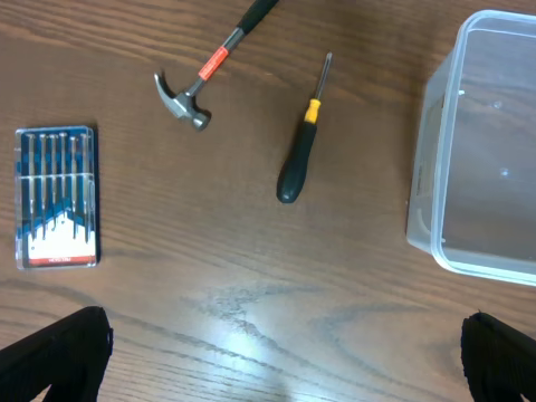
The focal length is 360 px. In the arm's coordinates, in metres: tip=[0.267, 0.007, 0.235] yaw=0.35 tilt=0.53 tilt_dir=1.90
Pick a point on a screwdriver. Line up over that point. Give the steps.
Screwdriver: at (290, 183)
Spot straight below the gripper: (284, 256)
Offset right in the picture ~ 0.005 m
Offset up in the picture ~ 0.067 m
Picture right, in the arm's axes = (cos(yaw), sin(yaw)) = (cos(0.35), sin(0.35)) = (0.939, 0.343)
Picture up, in the arm's axes = (-sin(yaw), cos(yaw)) = (-0.343, 0.939)
Move = offset right * picture right + offset up * picture up = 0.005 * (0.939, 0.343) + 0.067 * (-0.343, 0.939) = (-0.018, 0.065) m
Goal = tip + move = (0.267, 0.007) + (-0.018, 0.065) = (0.249, 0.072) m
Distance to move = sqrt((-0.018)**2 + 0.065**2) = 0.067 m
Already lined up (within 0.02 m)? 0.067 >= 0.02, so no
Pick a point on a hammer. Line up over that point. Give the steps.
Hammer: at (179, 102)
Spot straight below the gripper: (284, 256)
Offset right in the picture ~ -0.101 m
Offset up in the picture ~ 0.144 m
Picture right, in the arm's axes = (cos(yaw), sin(yaw)) = (cos(0.35), sin(0.35)) = (0.939, 0.343)
Picture up, in the arm's axes = (-sin(yaw), cos(yaw)) = (-0.343, 0.939)
Move = offset right * picture right + offset up * picture up = -0.101 * (0.939, 0.343) + 0.144 * (-0.343, 0.939) = (-0.144, 0.101) m
Goal = tip + move = (0.267, 0.007) + (-0.144, 0.101) = (0.123, 0.108) m
Distance to move = sqrt((-0.144)**2 + 0.101**2) = 0.176 m
Already lined up (within 0.02 m)? 0.176 >= 0.02, so no
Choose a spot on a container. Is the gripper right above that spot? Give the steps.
Container: at (526, 200)
Spot straight below the gripper: (284, 256)
Offset right in the picture ~ 0.228 m
Offset up in the picture ~ 0.053 m
Picture right, in the arm's axes = (cos(yaw), sin(yaw)) = (cos(0.35), sin(0.35)) = (0.939, 0.343)
Picture up, in the arm's axes = (-sin(yaw), cos(yaw)) = (-0.343, 0.939)
Move = offset right * picture right + offset up * picture up = 0.228 * (0.939, 0.343) + 0.053 * (-0.343, 0.939) = (0.196, 0.128) m
Goal = tip + move = (0.267, 0.007) + (0.196, 0.128) = (0.463, 0.135) m
Distance to move = sqrt(0.196**2 + 0.128**2) = 0.234 m
Lined up (within 0.02 m)? 0.234 >= 0.02, so no
